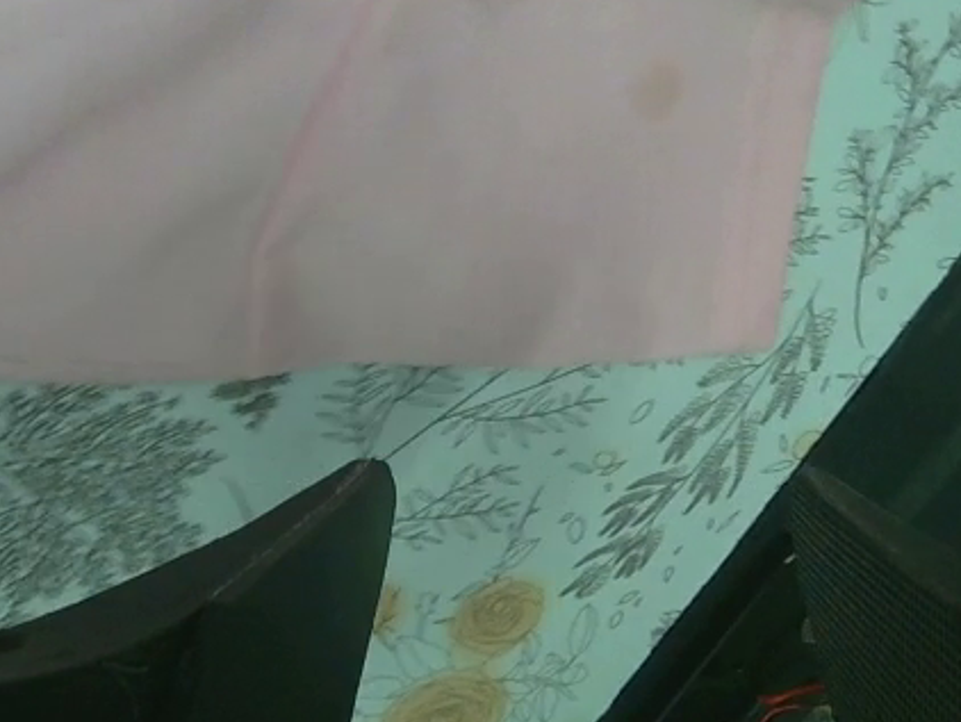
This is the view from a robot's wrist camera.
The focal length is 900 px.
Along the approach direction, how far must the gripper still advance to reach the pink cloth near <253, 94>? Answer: That'd be 6.0 centimeters.
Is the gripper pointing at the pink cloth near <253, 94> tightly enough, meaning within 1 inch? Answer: No
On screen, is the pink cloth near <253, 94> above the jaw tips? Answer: Yes.
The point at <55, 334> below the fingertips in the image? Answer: No.
